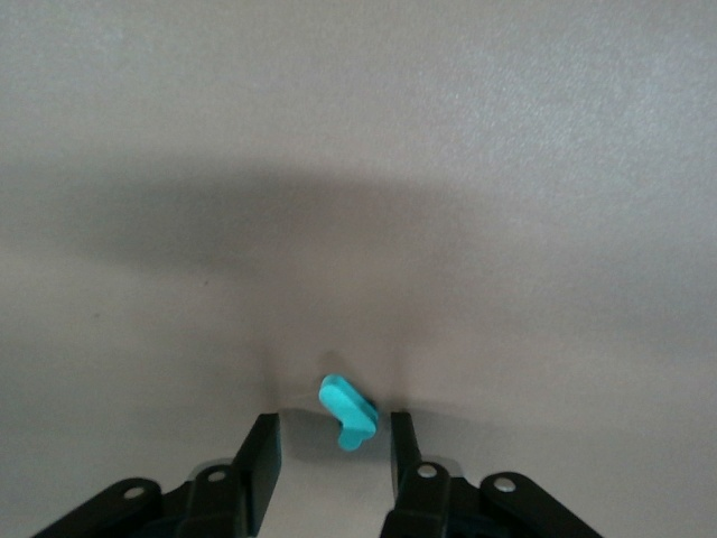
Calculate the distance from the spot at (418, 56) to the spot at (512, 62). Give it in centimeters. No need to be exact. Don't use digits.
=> three centimetres
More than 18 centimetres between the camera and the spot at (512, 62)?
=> no
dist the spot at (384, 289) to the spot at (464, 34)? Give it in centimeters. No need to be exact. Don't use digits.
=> eight centimetres
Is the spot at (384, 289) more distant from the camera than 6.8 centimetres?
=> yes
